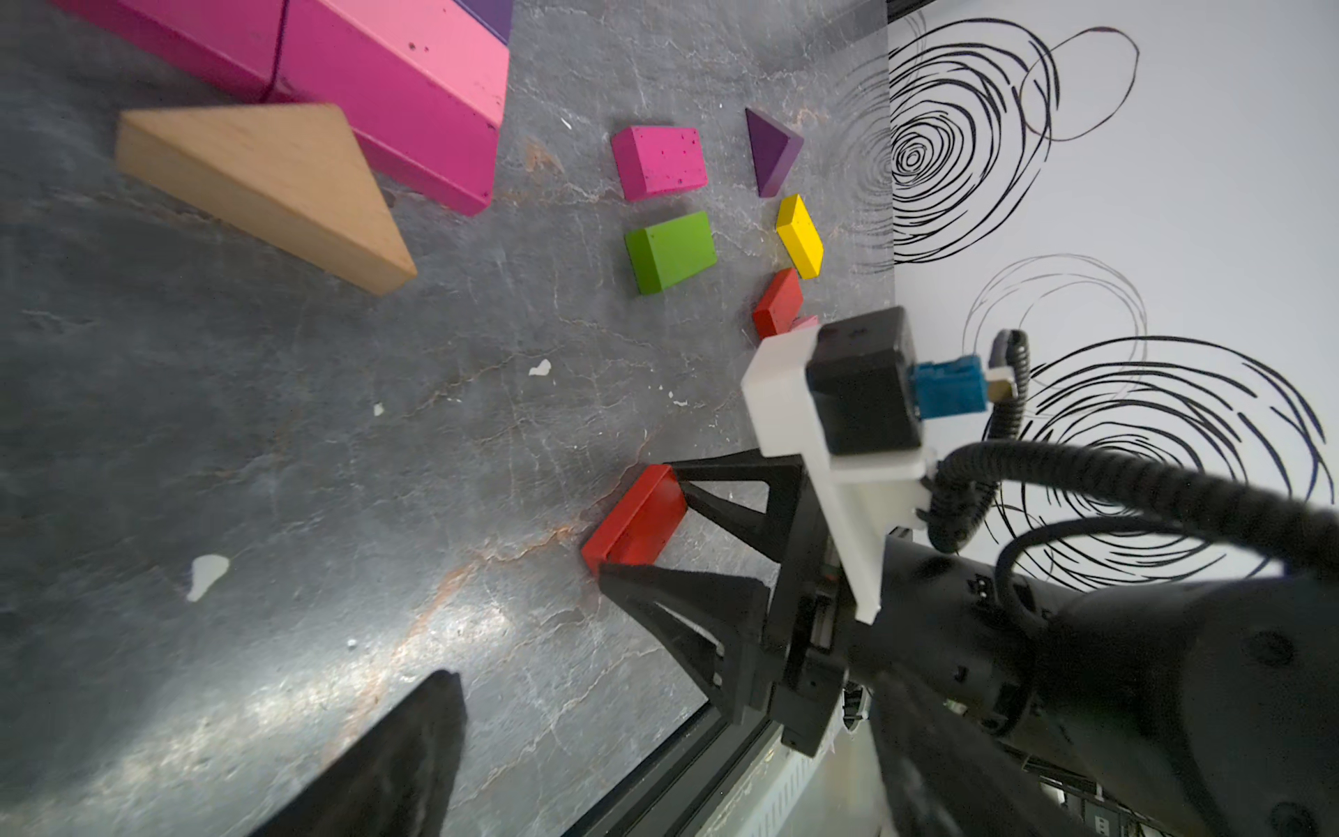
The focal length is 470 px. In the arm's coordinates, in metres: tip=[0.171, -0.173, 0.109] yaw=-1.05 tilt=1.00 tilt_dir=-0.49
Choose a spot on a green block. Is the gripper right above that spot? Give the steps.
Green block: at (671, 251)
Spot straight below the gripper: (422, 585)
Offset right in the image ≈ 0.120 m
Offset up in the image ≈ 0.133 m
Image right, in the arm's axes = (cos(yaw), sin(yaw)) = (cos(-1.05), sin(-1.05)) = (0.498, -0.867)
Image up, in the arm's axes = (-sin(yaw), cos(yaw)) = (0.867, 0.498)
Move = offset right × image right + offset up × image up = 0.120 × (0.498, -0.867) + 0.133 × (0.867, 0.498) = (0.175, -0.038) m
Target = tip + move = (0.171, -0.173) + (0.175, -0.038) = (0.346, -0.211) m
Distance to move = √(0.175² + (-0.038)²) = 0.179 m
Lined up (within 0.02 m)? 0.179 ≥ 0.02, so no
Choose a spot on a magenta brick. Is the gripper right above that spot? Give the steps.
Magenta brick: at (657, 155)
Spot straight below the gripper: (422, 585)
Offset right in the image ≈ 0.110 m
Offset up in the image ≈ 0.176 m
Image right, in the arm's axes = (cos(yaw), sin(yaw)) = (cos(-1.05), sin(-1.05)) = (0.498, -0.867)
Image up, in the arm's axes = (-sin(yaw), cos(yaw)) = (0.867, 0.498)
Move = offset right × image right + offset up × image up = 0.110 × (0.498, -0.867) + 0.176 × (0.867, 0.498) = (0.207, -0.008) m
Target = tip + move = (0.171, -0.173) + (0.207, -0.008) = (0.378, -0.181) m
Distance to move = √(0.207² + (-0.008)²) = 0.207 m
Lined up (within 0.02 m)? 0.207 ≥ 0.02, so no
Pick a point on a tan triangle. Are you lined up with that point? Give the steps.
Tan triangle: at (267, 167)
Spot straight below the gripper: (422, 585)
Offset right in the image ≈ -0.046 m
Offset up in the image ≈ 0.105 m
Image right, in the arm's axes = (cos(yaw), sin(yaw)) = (cos(-1.05), sin(-1.05)) = (0.498, -0.867)
Image up, in the arm's axes = (-sin(yaw), cos(yaw)) = (0.867, 0.498)
Move = offset right × image right + offset up × image up = -0.046 × (0.498, -0.867) + 0.105 × (0.867, 0.498) = (0.068, 0.092) m
Target = tip + move = (0.171, -0.173) + (0.068, 0.092) = (0.239, -0.081) m
Distance to move = √(0.068² + 0.092²) = 0.114 m
Lined up (within 0.02 m)? 0.114 ≥ 0.02, so no
